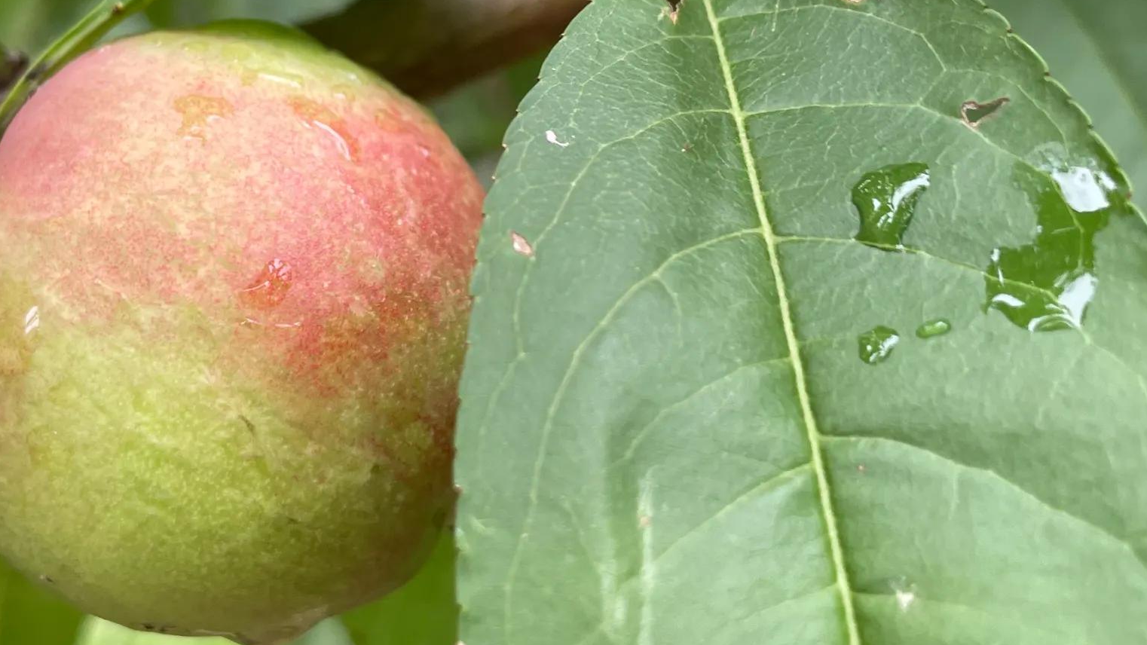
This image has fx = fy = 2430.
Compute the depth of the young fruit in camera coordinates.
0.174 m

